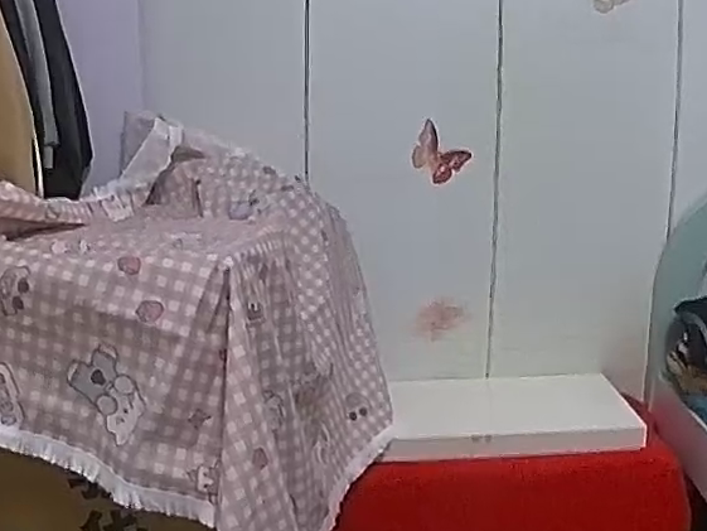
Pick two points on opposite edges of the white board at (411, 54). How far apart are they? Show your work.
Physical size ≈ 39.3 cm
Opposite edges: (308, 52), (497, 56)
Size in pixels = √((497 - 308)² + (56 - 52)²) = 189 px
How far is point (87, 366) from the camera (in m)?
0.923
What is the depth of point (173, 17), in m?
1.501
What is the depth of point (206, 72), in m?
1.540
